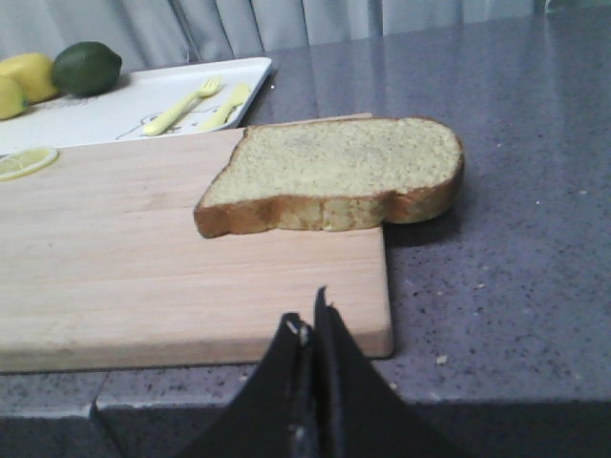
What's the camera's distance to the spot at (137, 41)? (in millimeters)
About 751 mm
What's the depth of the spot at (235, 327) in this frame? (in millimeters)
About 194 mm
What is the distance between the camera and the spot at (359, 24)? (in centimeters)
About 70.0 cm
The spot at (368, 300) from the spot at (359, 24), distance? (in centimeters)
About 60.1 cm
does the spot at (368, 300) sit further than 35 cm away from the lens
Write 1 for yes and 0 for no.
0
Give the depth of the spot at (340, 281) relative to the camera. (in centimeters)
About 20.8 cm
